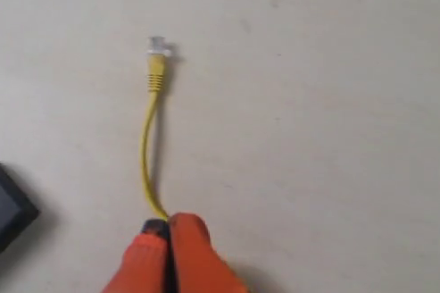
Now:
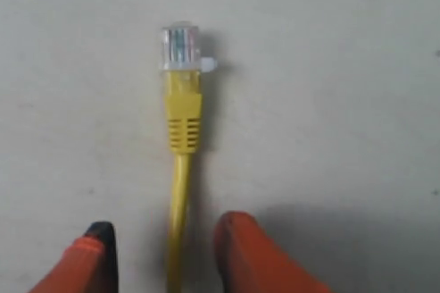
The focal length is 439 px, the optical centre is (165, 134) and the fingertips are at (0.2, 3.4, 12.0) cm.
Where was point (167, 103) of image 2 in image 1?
[148, 66]
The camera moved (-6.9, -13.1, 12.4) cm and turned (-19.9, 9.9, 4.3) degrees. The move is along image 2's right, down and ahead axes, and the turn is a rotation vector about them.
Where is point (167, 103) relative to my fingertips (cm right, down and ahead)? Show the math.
In image 1: (148, 66)
Lens distortion: small
Corrected for the turn = (148, 66) rotated by (19.9, -9.9, -4.3) degrees = (50, -106)
Disparity in y = -106 - 103 = -209 px
Pixels from centre = -106 - 134 = -240 px
Depth = (focal length * move down - pixels from centre * move ahead) / disparity = (439 * (-13.1) - (-240) * 12.4) / (-209) = (-5750.9 - (-2976)) / (-209) = -2774.9 / (-209) = 13.3 cm
Right of the camera = (x - centre x) * depth / focal length = (167 - 165) * 13.3 / 439 = 0.1 cm
Down from the camera = (y - centre y) * depth / focal length = (103 - 134) * 13.3 / 439 = -0.9 cm
Offset = (right, down, depth) - fingertips = (0.1, -0.9, 13.3) - (0.2, 3.4, 12.0) = (-0.1, -4.3, 1.3) cm
Between the fingers? no
